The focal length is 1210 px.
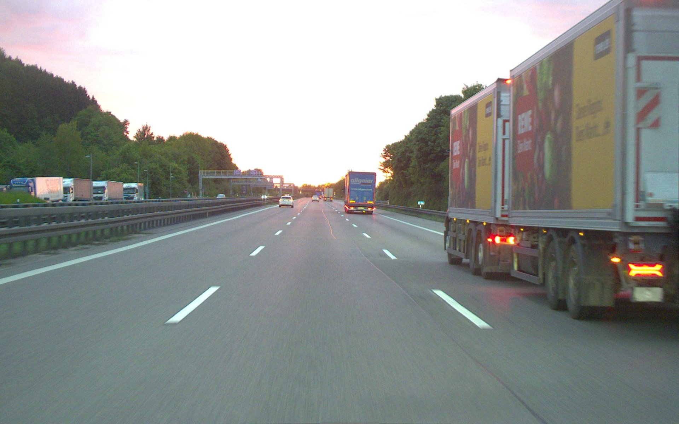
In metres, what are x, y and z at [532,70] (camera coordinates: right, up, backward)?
(3.03, 2.12, -18.86)

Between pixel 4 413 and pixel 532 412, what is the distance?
3.88 meters

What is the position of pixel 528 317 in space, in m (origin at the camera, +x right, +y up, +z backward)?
(2.65, -1.51, -16.85)

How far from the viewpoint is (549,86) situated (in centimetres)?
1764

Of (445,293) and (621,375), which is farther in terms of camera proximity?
(445,293)

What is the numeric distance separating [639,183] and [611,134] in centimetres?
132

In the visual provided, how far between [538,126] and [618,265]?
473 centimetres

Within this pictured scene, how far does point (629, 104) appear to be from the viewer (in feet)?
42.0

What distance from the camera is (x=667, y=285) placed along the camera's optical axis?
11.9 meters

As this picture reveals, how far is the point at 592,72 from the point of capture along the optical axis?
48.8ft

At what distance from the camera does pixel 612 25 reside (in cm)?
1395

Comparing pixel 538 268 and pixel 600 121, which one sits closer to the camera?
pixel 600 121

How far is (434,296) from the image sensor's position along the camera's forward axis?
2009cm

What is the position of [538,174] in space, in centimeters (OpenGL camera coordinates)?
(308, 51, -1858)

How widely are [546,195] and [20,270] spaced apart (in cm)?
1224

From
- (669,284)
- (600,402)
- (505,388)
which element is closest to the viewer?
(600,402)

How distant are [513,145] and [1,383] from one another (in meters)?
12.5

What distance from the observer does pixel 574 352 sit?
12.9 metres

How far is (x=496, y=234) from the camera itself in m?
21.1

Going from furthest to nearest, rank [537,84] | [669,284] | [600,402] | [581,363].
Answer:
[537,84] > [669,284] > [581,363] > [600,402]

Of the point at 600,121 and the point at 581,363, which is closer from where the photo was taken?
the point at 581,363

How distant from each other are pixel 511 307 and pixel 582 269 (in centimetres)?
261

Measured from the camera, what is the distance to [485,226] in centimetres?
2506
